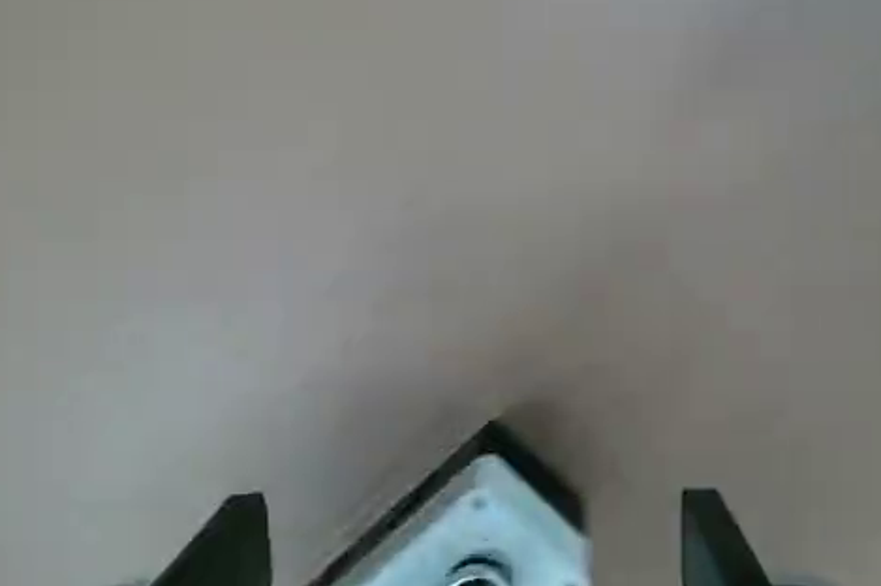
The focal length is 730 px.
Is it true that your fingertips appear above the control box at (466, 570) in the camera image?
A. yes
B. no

A

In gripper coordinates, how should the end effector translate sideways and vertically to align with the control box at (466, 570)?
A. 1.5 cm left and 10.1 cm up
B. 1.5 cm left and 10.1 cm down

B

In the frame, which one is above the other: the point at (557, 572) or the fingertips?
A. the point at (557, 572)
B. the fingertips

B

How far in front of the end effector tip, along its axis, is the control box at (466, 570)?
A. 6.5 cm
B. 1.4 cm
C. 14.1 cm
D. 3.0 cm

C

